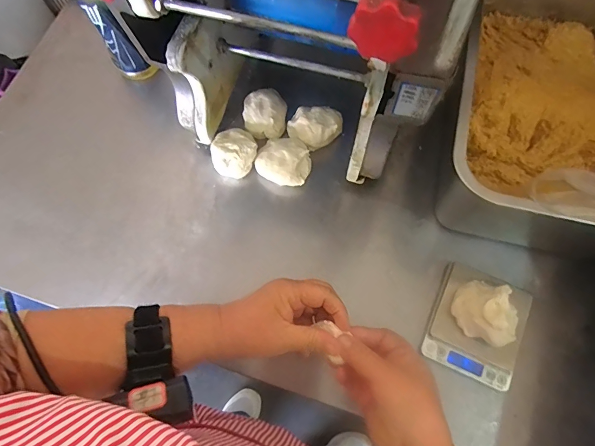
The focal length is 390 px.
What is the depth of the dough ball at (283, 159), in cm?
54.7
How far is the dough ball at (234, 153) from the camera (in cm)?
55.1
